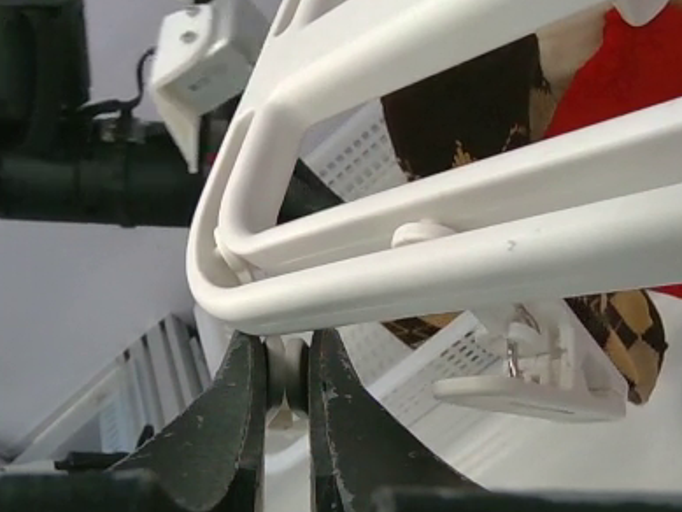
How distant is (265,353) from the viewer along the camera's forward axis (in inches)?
5.04

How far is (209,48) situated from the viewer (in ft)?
0.924

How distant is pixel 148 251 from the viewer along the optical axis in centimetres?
75.8

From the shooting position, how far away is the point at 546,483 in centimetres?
45.9

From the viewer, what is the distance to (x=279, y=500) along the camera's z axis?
9.4 cm

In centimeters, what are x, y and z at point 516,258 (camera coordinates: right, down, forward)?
(2.3, 0.0, 9.0)

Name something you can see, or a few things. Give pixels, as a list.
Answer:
- red sock [681,60]
- free clip [532,381]

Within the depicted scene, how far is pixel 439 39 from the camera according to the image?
124 millimetres

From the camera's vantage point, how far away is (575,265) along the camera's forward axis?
0.286 feet

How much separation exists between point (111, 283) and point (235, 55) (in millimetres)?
541

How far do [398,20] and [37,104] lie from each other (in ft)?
0.806

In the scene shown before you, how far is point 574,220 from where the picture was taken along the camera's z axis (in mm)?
86

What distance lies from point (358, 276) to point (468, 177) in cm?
2.3

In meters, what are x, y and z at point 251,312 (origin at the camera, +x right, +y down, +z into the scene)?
(-0.016, 0.010, 0.125)

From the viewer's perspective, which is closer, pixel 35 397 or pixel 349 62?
pixel 349 62

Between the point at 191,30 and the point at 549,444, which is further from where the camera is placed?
the point at 549,444

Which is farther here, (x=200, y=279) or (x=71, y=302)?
(x=71, y=302)

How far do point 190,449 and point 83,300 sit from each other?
0.737 m
